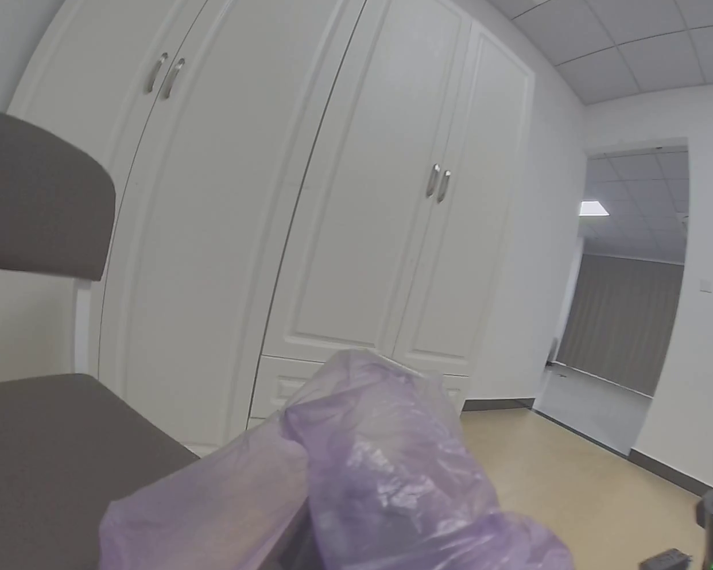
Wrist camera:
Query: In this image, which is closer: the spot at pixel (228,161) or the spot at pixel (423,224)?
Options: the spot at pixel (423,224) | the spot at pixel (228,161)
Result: the spot at pixel (228,161)
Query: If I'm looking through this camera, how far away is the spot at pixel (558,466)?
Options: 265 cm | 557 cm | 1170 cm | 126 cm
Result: 126 cm
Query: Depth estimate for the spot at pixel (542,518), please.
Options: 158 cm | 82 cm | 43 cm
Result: 82 cm
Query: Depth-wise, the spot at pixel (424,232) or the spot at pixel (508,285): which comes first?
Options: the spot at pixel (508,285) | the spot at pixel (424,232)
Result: the spot at pixel (424,232)
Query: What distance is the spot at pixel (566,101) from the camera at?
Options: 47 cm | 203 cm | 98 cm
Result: 203 cm
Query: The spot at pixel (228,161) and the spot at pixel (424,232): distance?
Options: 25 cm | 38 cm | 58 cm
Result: 58 cm
